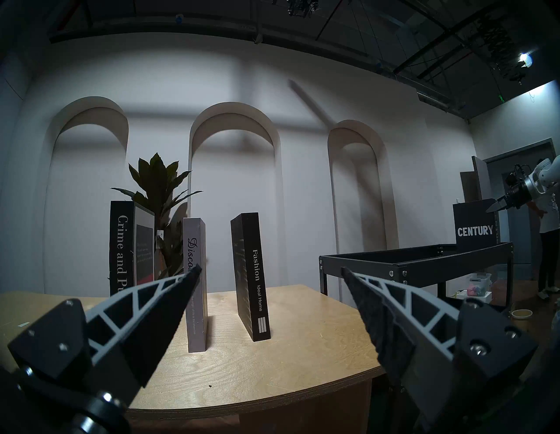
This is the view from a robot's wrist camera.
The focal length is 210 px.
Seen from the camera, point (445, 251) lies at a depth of 0.887m.
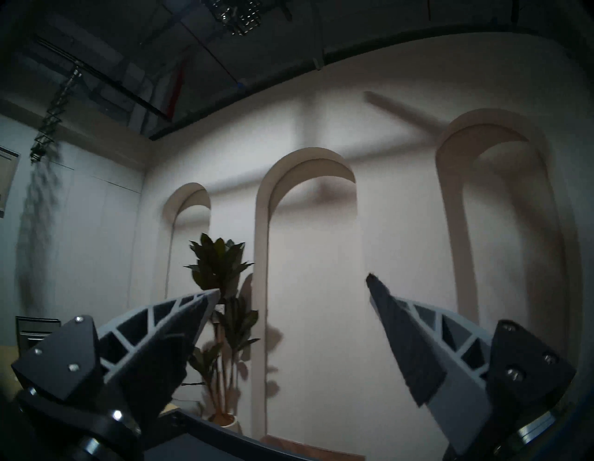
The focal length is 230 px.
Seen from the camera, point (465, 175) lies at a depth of 1.350m.
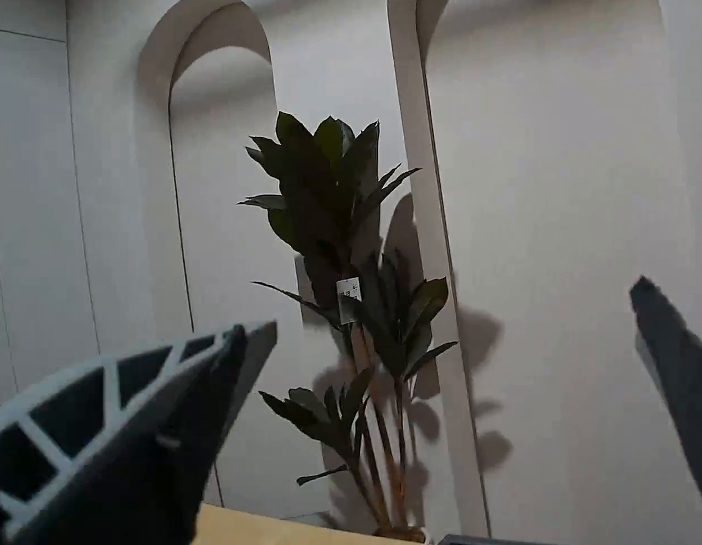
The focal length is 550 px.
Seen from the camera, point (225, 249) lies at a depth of 2.393m.
